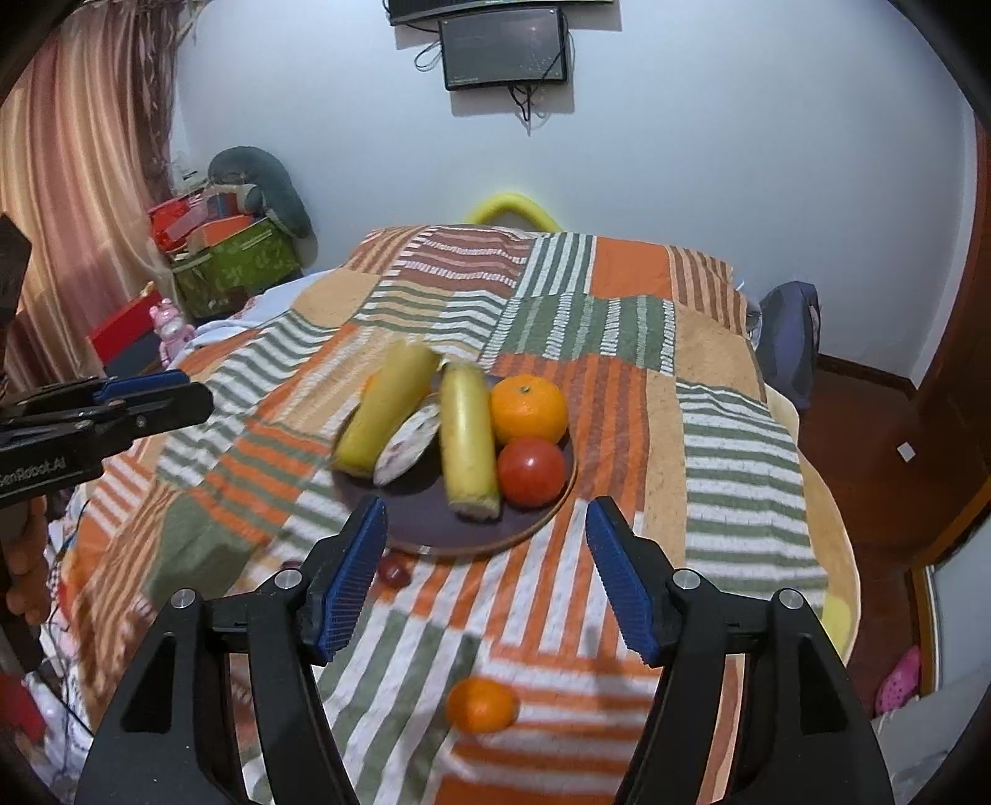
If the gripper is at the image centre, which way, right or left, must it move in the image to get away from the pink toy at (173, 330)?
right

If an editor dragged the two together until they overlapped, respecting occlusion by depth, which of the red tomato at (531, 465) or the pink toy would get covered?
the pink toy

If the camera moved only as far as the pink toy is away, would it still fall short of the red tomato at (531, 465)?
no

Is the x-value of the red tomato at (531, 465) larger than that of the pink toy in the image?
yes

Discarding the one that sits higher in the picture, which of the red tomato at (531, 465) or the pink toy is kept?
the red tomato

